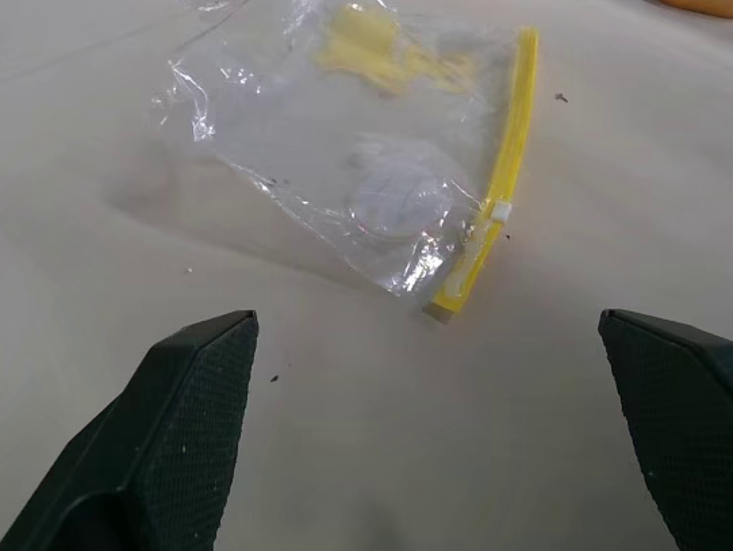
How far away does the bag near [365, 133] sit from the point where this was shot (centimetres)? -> 24.1
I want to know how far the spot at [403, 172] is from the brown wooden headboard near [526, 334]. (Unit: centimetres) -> No brown wooden headboard in view
